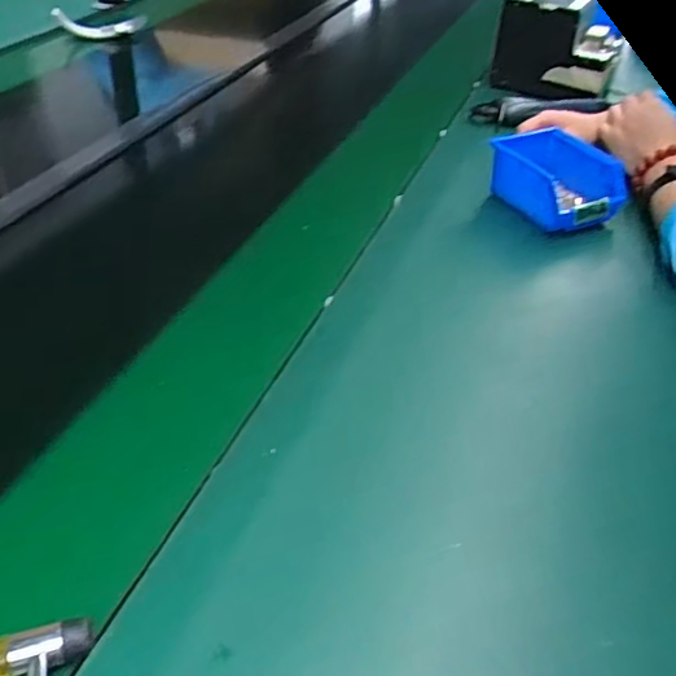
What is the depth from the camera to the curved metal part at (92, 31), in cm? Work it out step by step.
Edges: (50, 14), (145, 24)
Actual size across the line of sight ≈ 18.6 cm
Size in the image = sqrt((145 - 50)^2 + (24 - 14)^2) = 96 px
Focal length ≈ 720 px
Distance = focal length * actual size / size in the image = 720 * 18.6 / 96 = 139.5 cm
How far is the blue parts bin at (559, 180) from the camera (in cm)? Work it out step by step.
Edges: (490, 180), (626, 180)
Actual size across the line of sight ≈ 15.8 cm
Size in the image = 626 - 490 = 136 px
Distance = focal length * actual size / size in the image = 720 * 15.8 / 136 = 83.6 cm
